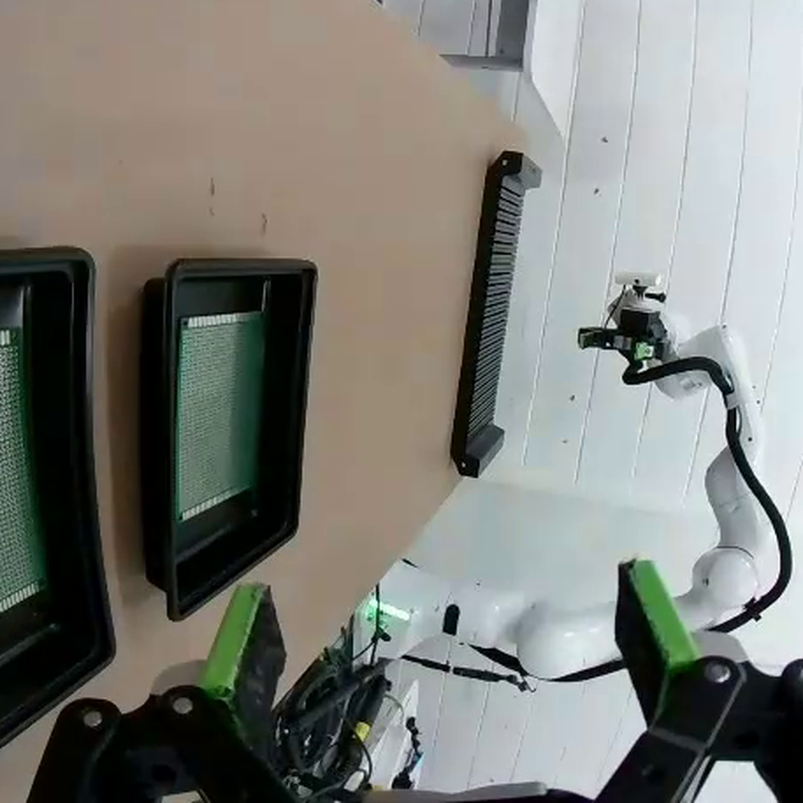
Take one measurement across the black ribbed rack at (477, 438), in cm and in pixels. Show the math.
Physical size ≈ 47.6 cm
Edge pixels: (470, 475), (516, 154)
Size in pixels = sqrt((516 - 470)^2 + (475 - 154)^2) = 324 px
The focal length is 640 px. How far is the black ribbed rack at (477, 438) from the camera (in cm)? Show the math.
Depth = focal length * physical size / size in pixels = 640 * 47.6 / 324 = 94.0 cm
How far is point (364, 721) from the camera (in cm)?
113.1
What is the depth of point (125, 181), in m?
0.25
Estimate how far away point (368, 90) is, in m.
0.46
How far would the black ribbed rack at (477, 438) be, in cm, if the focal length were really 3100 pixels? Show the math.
Depth = focal length * physical size / size in pixels = 3100 * 47.6 / 324 = 455.4 cm
